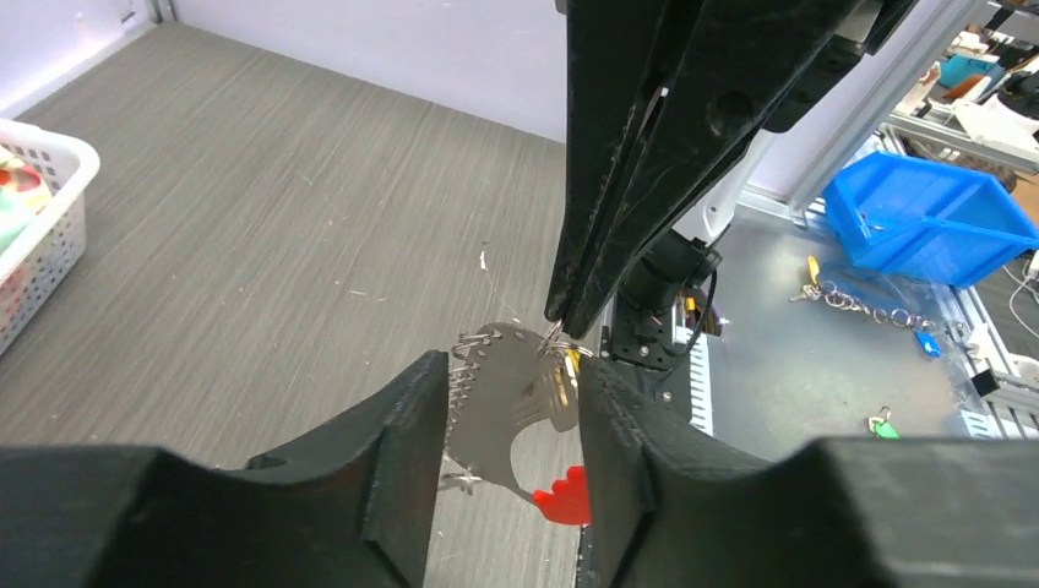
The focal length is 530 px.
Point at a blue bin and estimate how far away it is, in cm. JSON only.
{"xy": [929, 221], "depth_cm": 69.9}
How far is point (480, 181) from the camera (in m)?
0.712
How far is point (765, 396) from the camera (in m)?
0.594
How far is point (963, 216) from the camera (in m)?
0.831
